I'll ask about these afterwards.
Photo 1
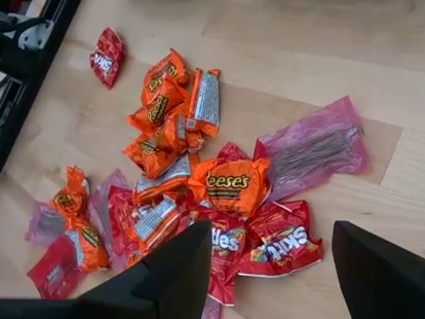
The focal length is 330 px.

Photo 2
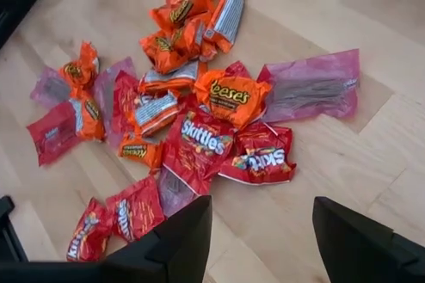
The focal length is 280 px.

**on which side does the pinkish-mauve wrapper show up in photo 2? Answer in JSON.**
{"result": "right"}

